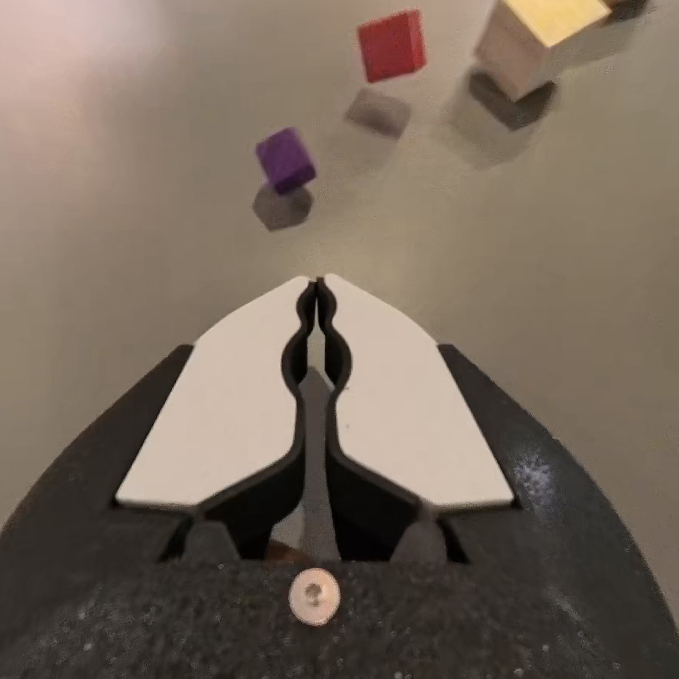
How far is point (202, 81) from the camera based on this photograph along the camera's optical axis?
0.222 meters

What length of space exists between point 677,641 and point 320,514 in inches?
4.73

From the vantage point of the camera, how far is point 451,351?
9.5cm

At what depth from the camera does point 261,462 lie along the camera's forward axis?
0.070m

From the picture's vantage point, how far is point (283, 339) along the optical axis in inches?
3.82

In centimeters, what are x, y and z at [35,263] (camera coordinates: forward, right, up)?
(18.2, -14.1, 3.6)

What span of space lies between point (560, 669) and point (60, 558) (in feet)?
0.204

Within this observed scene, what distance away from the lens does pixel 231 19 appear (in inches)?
9.36

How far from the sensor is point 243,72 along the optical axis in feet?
0.740

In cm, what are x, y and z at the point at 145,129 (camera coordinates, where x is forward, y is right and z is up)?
(20.9, -10.5, 11.4)

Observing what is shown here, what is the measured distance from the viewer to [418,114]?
0.223 m

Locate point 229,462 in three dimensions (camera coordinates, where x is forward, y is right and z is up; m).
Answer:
(0.070, -0.019, -0.020)

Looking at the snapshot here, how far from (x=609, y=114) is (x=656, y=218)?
0.228 feet

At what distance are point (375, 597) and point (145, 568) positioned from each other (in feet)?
0.100

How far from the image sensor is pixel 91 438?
0.072 meters

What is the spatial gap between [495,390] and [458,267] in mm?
122

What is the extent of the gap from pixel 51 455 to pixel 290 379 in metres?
0.128

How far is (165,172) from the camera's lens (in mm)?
202
